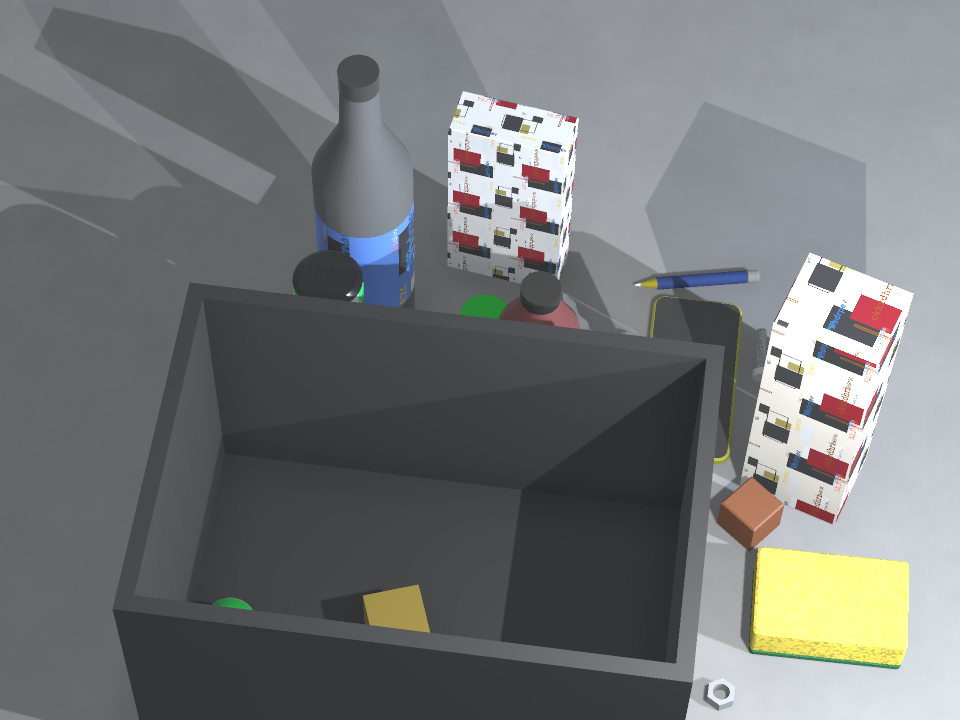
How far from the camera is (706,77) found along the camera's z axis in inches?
84.92

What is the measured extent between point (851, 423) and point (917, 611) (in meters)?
0.178

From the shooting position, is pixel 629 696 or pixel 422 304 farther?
pixel 422 304

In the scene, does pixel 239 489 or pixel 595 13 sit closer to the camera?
pixel 239 489

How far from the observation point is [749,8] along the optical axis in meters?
2.199

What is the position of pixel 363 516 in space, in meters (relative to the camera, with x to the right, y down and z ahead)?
(-0.089, 0.120, 1.918)

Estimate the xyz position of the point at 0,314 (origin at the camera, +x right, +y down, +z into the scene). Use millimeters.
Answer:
(-386, -37, 2015)

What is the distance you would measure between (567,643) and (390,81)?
553 millimetres

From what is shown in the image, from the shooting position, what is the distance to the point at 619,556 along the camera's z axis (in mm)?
1902

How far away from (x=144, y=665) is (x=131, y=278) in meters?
0.438

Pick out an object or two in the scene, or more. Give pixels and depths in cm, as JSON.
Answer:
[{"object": "block", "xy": [750, 513], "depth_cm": 188.8}, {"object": "box", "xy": [824, 385], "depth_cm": 177.8}]

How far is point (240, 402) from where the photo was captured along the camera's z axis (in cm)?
187.7

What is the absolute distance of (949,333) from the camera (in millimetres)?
2019

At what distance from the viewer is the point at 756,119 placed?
2133mm

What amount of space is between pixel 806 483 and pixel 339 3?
0.628 m

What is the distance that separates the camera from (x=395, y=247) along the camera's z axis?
6.246ft

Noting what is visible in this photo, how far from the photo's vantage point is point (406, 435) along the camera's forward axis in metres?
1.885

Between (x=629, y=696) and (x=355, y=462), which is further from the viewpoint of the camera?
(x=355, y=462)
